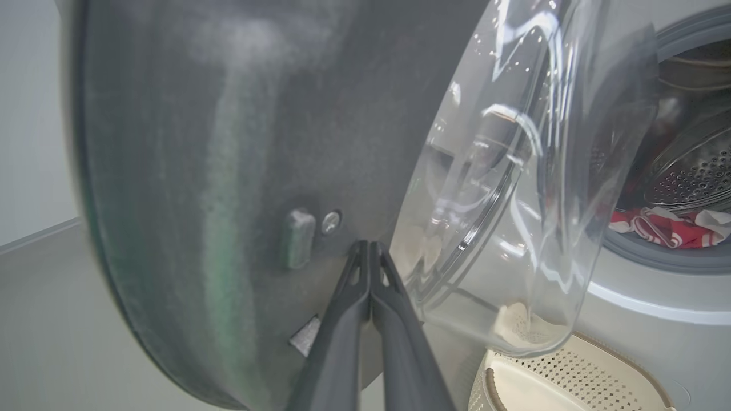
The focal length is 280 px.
In this image, the depth of point (612,349) is roughly 44.7cm.
The straight-line distance between point (526,394) and point (631,234) is 32.0cm.
Straight-line distance, point (593,318) to point (75,302): 83.2cm.
Point (620,256) appears at a camera distance of 40.7cm.
Point (75,302) lies at roughly 40.5cm from the camera.
Seen from the camera, point (526,394) lies at a depth of 48.4cm.
Point (593,318) is at a depth of 45.7cm.
